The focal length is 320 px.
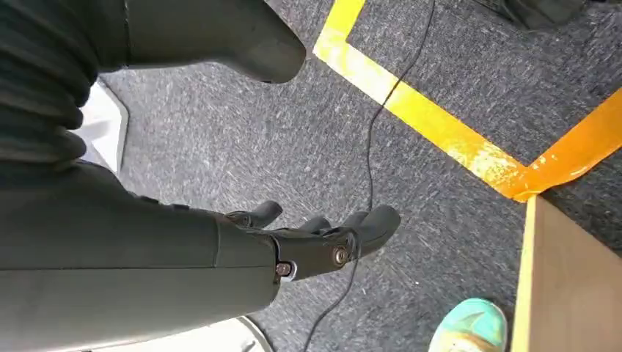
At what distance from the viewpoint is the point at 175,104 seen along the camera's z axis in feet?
3.255

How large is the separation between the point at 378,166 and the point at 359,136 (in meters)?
0.074

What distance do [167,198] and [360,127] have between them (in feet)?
2.695

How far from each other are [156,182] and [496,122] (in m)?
1.104

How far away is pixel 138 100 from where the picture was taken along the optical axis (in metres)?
1.101

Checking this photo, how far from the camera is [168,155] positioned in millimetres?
1088

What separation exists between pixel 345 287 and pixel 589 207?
526 millimetres

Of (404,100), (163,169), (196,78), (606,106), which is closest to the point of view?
(606,106)

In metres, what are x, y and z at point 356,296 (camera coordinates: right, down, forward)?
(0.112, 0.297, 0.795)

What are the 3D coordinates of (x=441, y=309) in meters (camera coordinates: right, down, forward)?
(0.276, 0.281, 0.672)

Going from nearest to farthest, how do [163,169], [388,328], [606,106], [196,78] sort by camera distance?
[606,106] < [388,328] < [196,78] < [163,169]

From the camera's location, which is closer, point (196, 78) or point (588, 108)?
point (588, 108)

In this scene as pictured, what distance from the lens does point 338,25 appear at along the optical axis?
0.632 metres

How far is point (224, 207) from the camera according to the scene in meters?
0.992

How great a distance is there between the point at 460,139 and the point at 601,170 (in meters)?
0.200

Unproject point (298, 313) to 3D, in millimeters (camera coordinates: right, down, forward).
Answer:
(-40, 400, 936)

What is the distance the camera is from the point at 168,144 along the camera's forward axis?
107.1 cm

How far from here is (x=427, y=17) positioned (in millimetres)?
540

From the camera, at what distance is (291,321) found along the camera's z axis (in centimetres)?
95.9

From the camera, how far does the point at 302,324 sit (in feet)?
3.078

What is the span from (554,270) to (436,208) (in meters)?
0.293

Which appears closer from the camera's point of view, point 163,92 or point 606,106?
point 606,106

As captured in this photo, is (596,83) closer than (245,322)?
Yes
